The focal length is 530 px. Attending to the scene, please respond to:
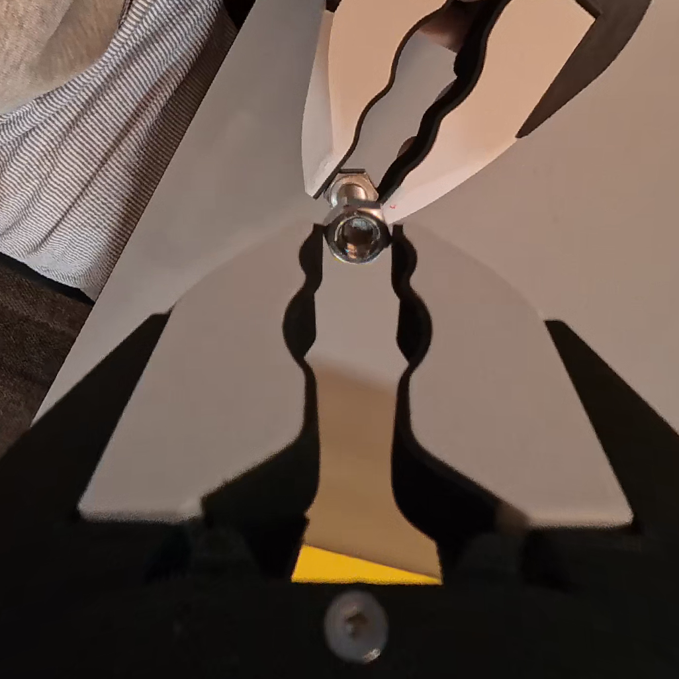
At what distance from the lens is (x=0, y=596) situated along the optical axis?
0.062 m

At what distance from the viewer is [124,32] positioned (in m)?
0.285

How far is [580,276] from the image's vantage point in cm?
33.0

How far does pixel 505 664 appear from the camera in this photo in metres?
0.053

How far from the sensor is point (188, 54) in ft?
1.106

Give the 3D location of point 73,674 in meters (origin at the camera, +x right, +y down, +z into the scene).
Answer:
(-0.023, 0.028, 0.053)

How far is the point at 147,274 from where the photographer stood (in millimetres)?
311

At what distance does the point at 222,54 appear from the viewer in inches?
14.45

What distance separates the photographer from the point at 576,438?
0.076 metres

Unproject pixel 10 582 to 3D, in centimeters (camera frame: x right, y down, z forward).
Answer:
(-3.5, 2.5, 6.3)

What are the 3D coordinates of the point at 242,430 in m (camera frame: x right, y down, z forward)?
(-0.013, 0.012, 0.078)

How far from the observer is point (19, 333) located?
1.156 metres
